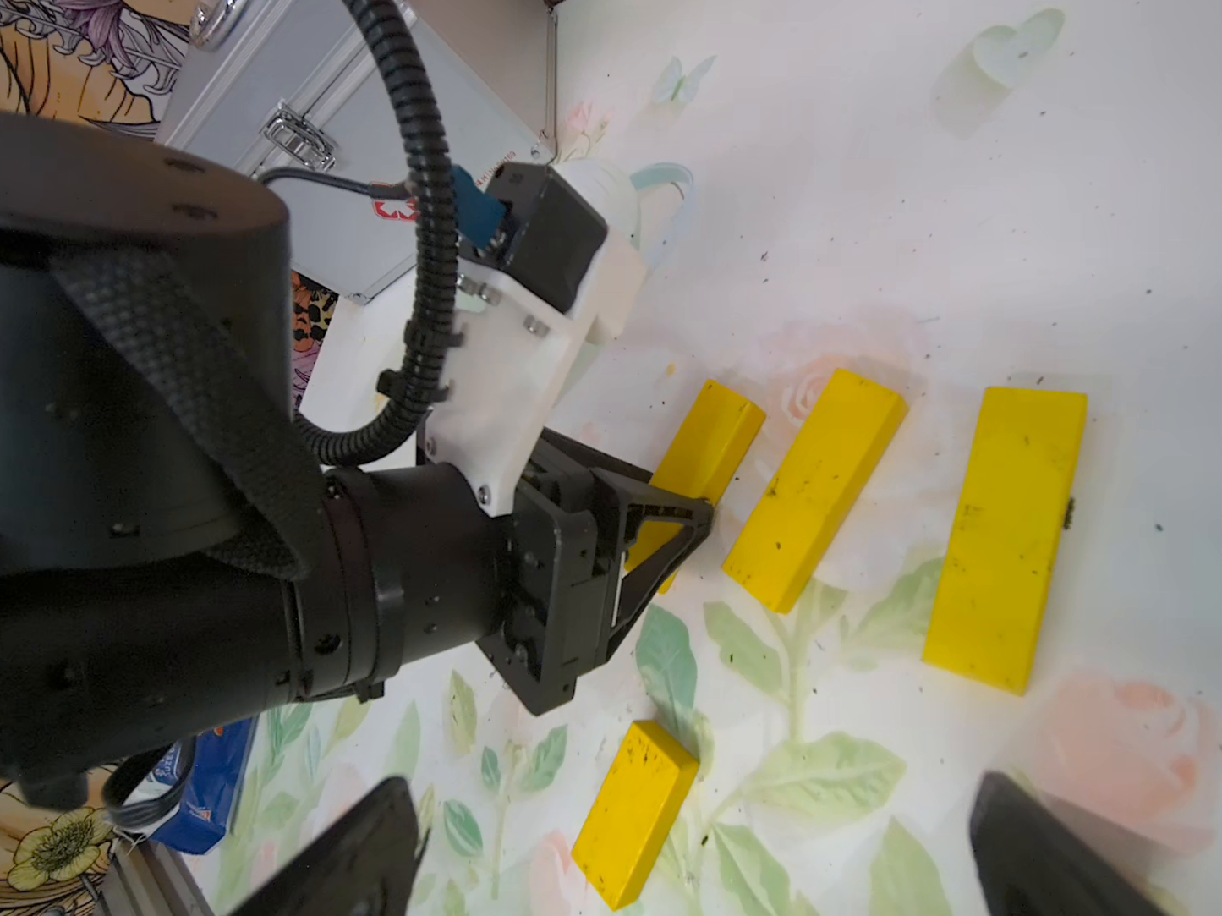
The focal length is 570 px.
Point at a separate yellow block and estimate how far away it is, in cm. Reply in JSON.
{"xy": [647, 781], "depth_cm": 23.0}
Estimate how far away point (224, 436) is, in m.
0.107
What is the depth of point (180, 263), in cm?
9.6
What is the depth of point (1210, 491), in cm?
16.8
